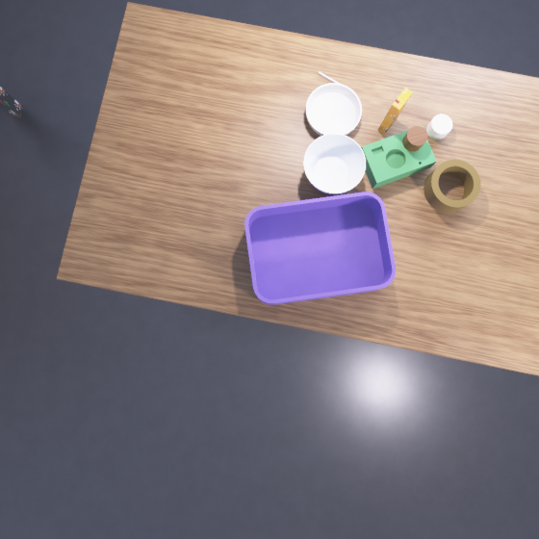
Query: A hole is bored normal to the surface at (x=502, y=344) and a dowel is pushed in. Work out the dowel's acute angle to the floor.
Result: Approximately 90 degrees
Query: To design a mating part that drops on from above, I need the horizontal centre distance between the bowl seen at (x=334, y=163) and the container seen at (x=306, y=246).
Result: Approximately 7 inches
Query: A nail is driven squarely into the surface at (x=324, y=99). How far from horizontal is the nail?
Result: Approximately 89 degrees
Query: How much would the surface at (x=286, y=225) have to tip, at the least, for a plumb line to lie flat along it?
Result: Approximately 90 degrees
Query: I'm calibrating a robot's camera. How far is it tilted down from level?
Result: Approximately 83 degrees
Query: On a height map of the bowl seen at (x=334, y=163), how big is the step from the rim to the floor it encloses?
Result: Approximately 2 inches
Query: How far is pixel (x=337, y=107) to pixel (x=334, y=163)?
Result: Approximately 5 inches
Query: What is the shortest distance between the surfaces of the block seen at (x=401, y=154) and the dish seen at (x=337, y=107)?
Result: Approximately 2 inches
